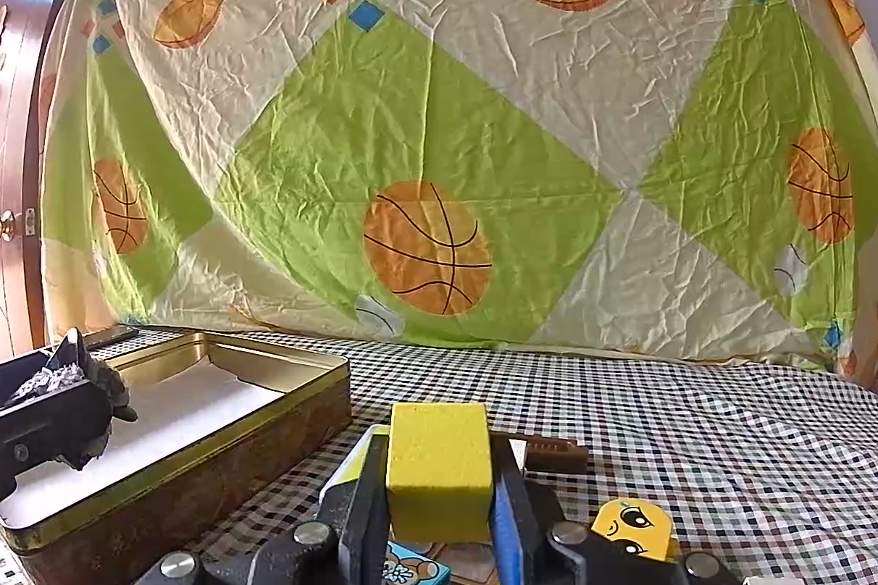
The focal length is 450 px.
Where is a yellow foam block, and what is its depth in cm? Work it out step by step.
Location: (440, 486)
Edge pixels: (387, 472), (491, 472)
Size in the image = 491 - 387 = 104 px
True size ~ 2.4 cm
Distance from the camera = focal length * true size / size in the image = 450 * 2.4 / 104 = 10.4 cm
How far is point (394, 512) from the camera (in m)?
0.101
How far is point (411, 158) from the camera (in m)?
0.495
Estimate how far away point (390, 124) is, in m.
0.488
